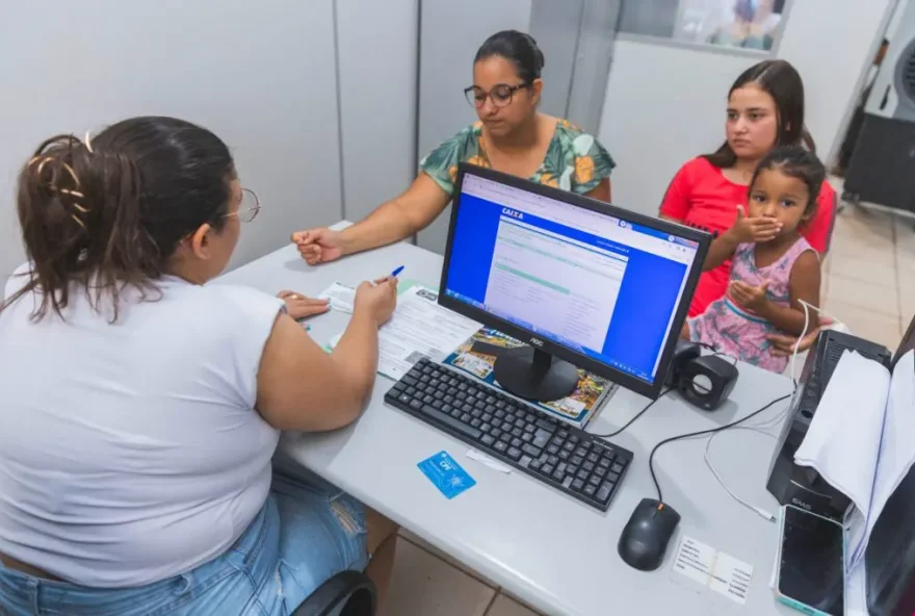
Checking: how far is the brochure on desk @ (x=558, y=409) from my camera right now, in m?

1.304 meters or so.

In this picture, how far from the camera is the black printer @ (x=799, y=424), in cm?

Looks like 109.8 centimeters.

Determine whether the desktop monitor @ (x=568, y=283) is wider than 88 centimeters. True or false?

false

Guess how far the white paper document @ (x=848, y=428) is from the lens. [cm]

Somewhere near 103.7 centimeters.

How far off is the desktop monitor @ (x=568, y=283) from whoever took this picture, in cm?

About 123.0 centimeters from the camera.

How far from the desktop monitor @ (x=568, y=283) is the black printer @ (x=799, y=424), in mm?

About 407 millimeters, straight-line.

